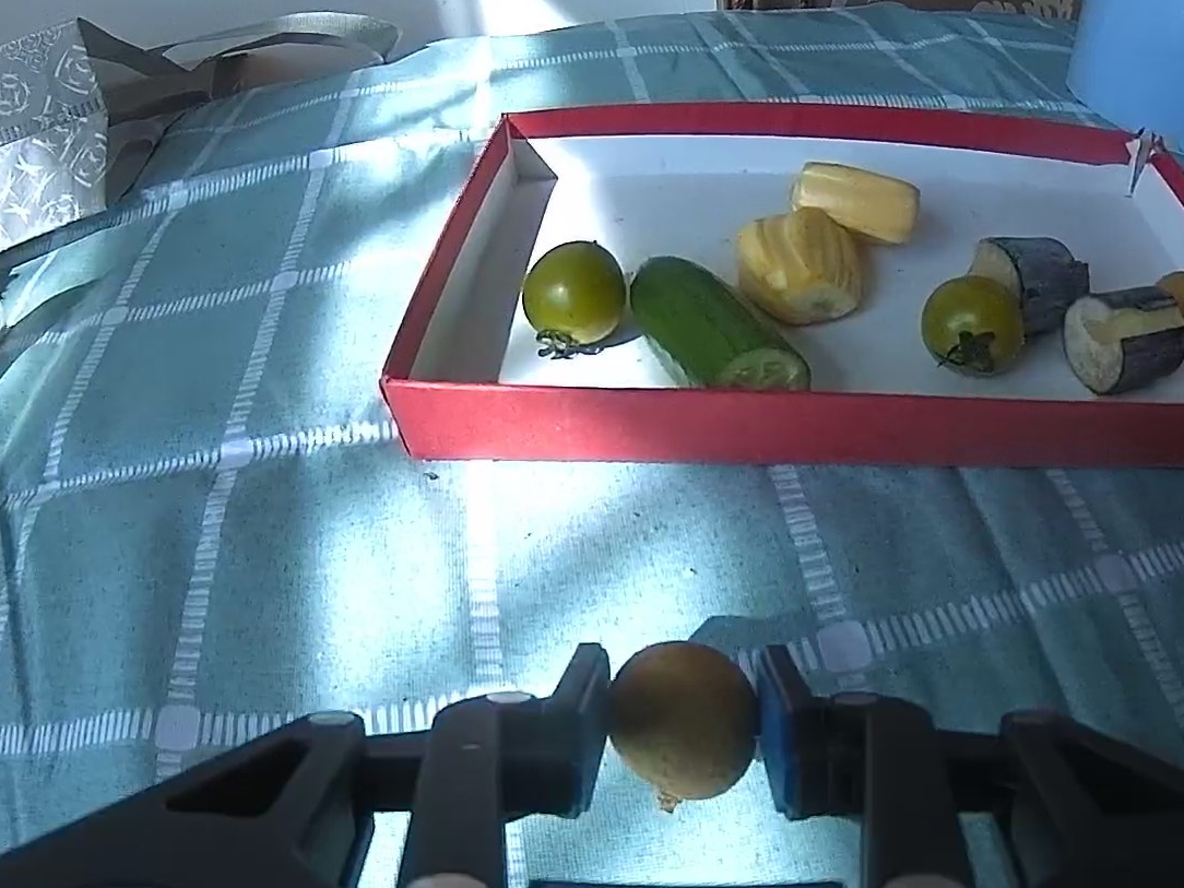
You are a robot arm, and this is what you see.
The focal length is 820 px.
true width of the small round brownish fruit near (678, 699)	1.0 in
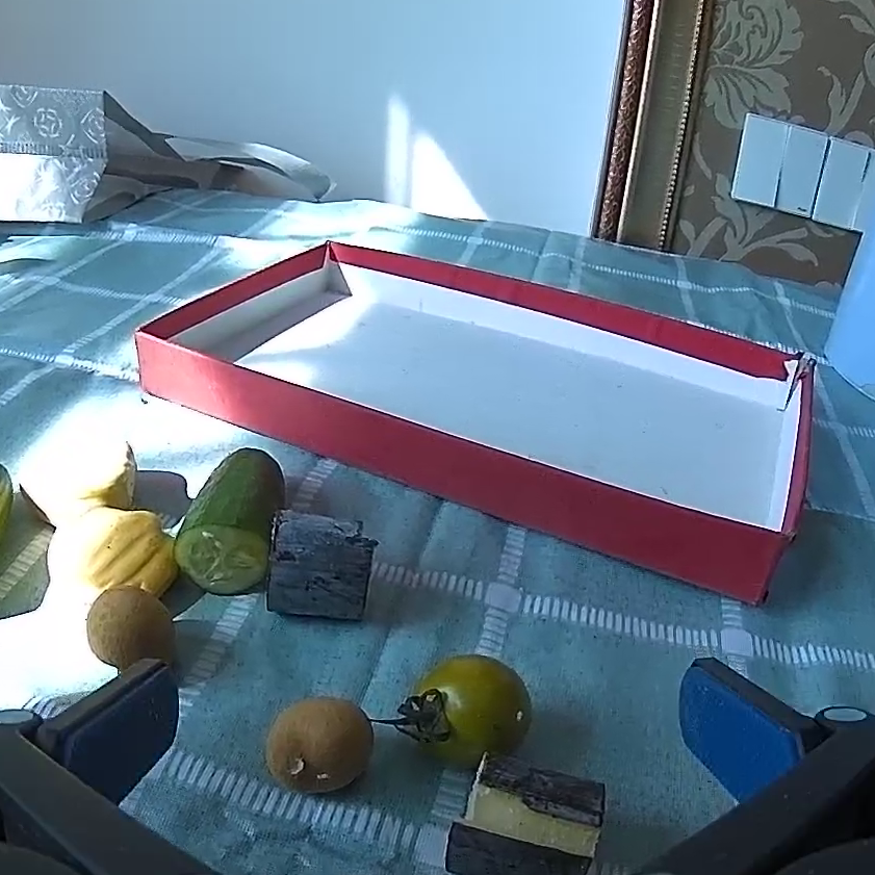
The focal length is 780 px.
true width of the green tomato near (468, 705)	1.3 in
